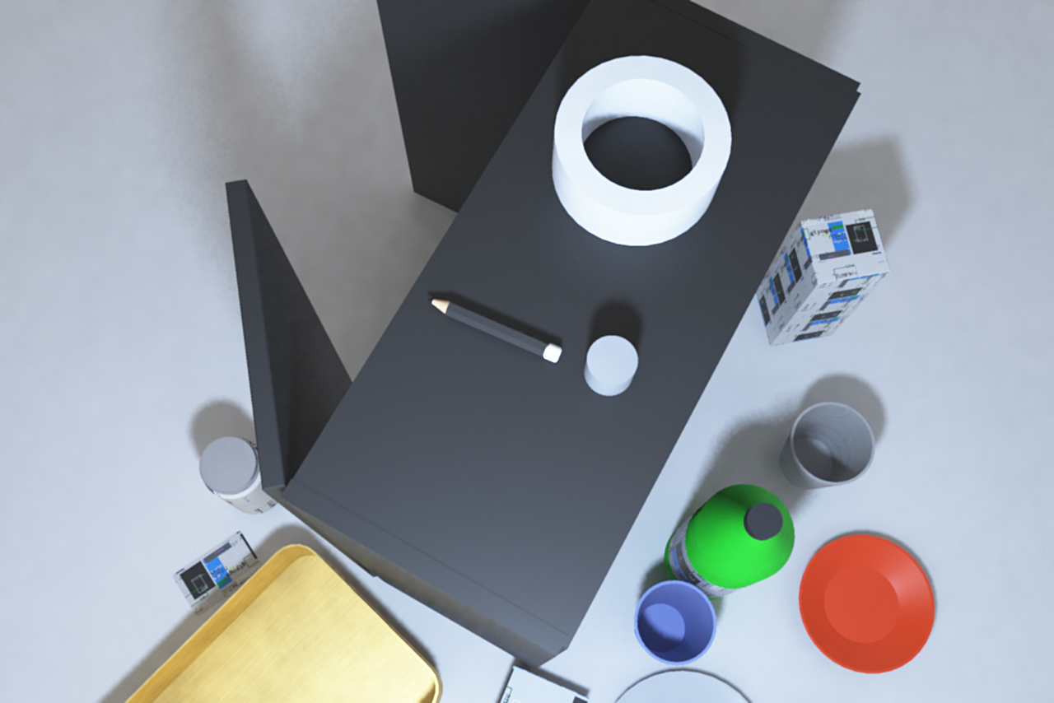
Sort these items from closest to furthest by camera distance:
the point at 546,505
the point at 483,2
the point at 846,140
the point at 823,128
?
the point at 546,505, the point at 823,128, the point at 483,2, the point at 846,140

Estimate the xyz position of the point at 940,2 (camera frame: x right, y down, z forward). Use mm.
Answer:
(528, -446, 1450)

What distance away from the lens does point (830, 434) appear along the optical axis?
1254 mm

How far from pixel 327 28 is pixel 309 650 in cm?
75.7

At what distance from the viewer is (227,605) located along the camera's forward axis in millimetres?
1147

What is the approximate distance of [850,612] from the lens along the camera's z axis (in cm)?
123.0

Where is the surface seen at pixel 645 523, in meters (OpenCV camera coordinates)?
(0.131, 0.190, 1.258)

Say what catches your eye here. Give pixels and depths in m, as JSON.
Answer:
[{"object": "bottle", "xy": [731, 542], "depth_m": 0.985}, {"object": "jar", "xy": [235, 474], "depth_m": 1.130}]

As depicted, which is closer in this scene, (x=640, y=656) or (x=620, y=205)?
(x=620, y=205)

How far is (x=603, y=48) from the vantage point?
76.8 centimetres

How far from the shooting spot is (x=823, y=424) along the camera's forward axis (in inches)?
48.86

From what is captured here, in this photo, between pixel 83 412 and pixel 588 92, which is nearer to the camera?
pixel 588 92

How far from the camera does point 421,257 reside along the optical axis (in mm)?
1342

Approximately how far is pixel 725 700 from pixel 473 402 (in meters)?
0.64

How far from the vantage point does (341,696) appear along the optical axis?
1.20 meters

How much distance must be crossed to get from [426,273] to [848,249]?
556 millimetres

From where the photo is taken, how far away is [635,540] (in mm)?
1252

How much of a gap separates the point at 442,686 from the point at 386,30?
668 mm
